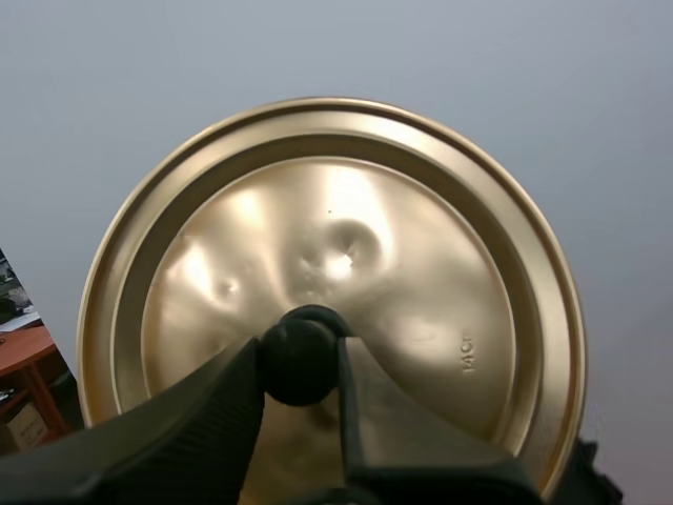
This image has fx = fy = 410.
Question: Is the point at (43, 371) less than 100 centimeters out from the lens?
Answer: No.

Question: Is the point at (16, 365) farther from the camera than the point at (613, 236)?
Answer: Yes.

Question: From where this photo was taken, how far away is the point at (6, 144), in centimetres? Round it.
Answer: About 50 centimeters.

Question: What's the camera's distance to the point at (571, 64), in centimetres? Round it.
Answer: About 42 centimeters.

Question: Give me the depth of the point at (567, 197). (Unit: centimetres) Round it.
Answer: About 46 centimeters.

Question: Tell me the distance between the camera and the point at (574, 215). (Unit: centimetres) Round it.
Answer: About 46 centimeters.

Question: Give the 3D distance separating the point at (613, 236) and the point at (43, 371). (Unit: centimetres) Round it.
Answer: About 281 centimeters.

